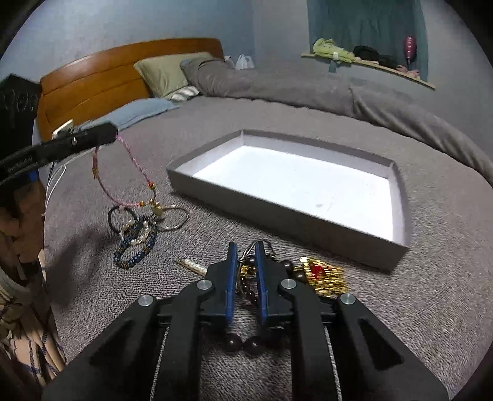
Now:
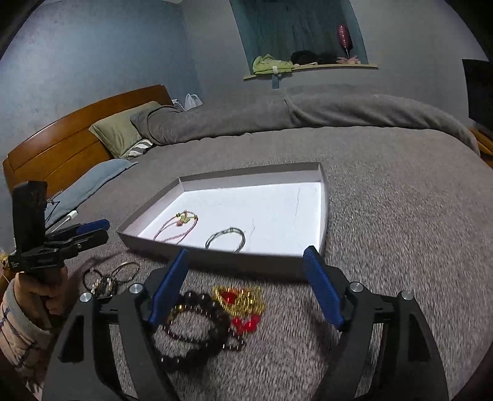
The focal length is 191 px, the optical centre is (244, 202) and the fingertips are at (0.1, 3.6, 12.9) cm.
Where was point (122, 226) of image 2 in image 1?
[174, 163]
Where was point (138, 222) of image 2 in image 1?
[193, 162]
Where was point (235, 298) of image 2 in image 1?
[325, 273]
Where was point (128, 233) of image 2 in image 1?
[182, 171]
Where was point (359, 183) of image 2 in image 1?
[418, 193]
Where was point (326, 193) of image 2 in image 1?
[401, 192]
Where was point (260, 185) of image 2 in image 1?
[326, 161]
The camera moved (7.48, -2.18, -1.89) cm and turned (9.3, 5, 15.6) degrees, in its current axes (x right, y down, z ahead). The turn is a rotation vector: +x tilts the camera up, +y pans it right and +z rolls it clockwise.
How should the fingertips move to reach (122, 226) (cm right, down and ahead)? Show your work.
In image 1: (174, 163)
Lens distortion: too large to triangulate
Estimated depth ≈ 26.4 cm
Right of the camera ≈ -19.9 cm
Down from the camera ≈ 4.0 cm
From the fingertips = (right, down, depth) − fingertips = (-19.9, 4.0, 26.4) − (0.1, 3.6, 12.9) = (-20.0, 0.4, 13.5) cm
Would the fingertips close on that exact spot? no
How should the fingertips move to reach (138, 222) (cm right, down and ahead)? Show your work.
In image 1: (193, 162)
Lens distortion: too large to triangulate
Estimated depth ≈ 29.6 cm
Right of the camera ≈ -18.6 cm
Down from the camera ≈ 3.5 cm
From the fingertips = (right, down, depth) − fingertips = (-18.6, 3.5, 29.6) − (0.1, 3.6, 12.9) = (-18.7, -0.1, 16.7) cm
Would the fingertips close on that exact spot? no
